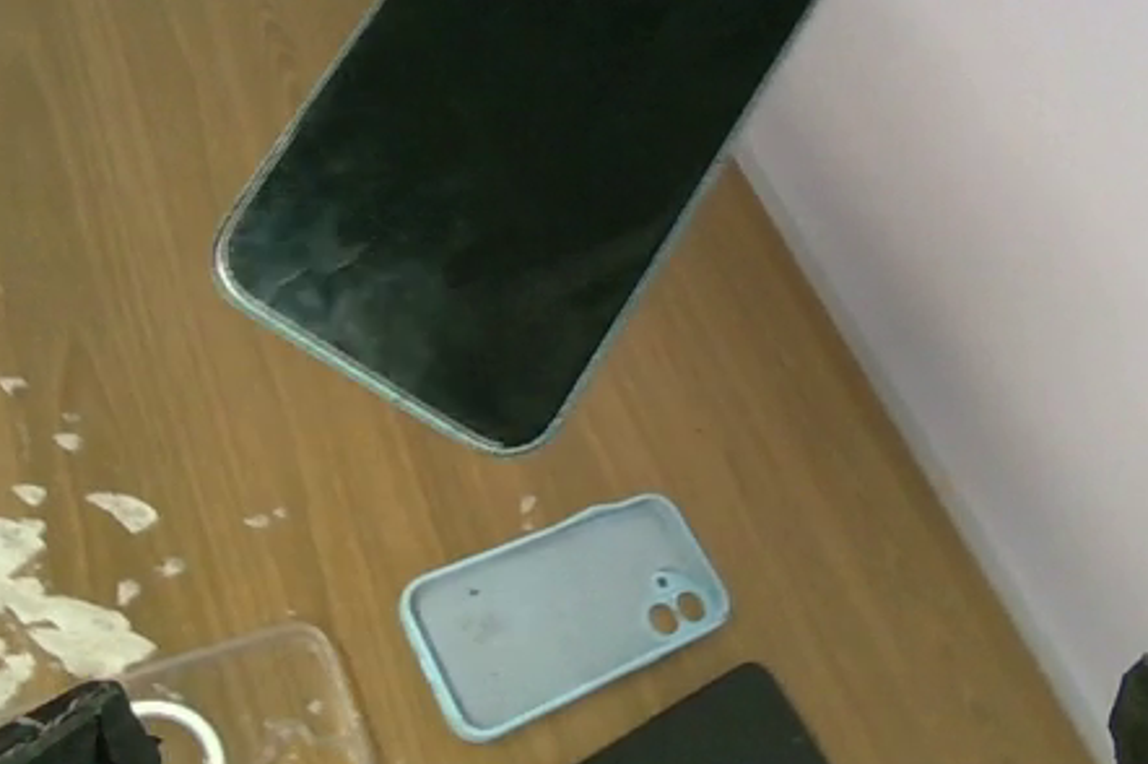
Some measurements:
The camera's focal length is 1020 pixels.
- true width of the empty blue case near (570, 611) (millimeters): 78
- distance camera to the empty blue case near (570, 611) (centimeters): 47.0
